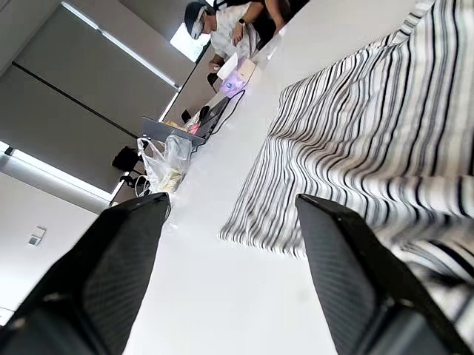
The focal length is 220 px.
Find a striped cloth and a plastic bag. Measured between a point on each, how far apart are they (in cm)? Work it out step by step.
Striped cloth: pixel (371, 134), depth ≈ 22.0 cm
Plastic bag: pixel (167, 168), depth ≈ 90.4 cm
Offset across the image ≈ 41.7 cm
Depth offset = 90.4 - 22.0 = 68.4 cm
Total distance = sqrt(offset across the image^2 + depth offset^2) = sqrt(41.7^2 + 68.4^2) = 80.1 cm
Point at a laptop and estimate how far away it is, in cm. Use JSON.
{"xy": [155, 129], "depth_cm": 93.9}
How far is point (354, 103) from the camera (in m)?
0.265
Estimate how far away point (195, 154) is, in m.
0.954
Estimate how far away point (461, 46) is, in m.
0.187
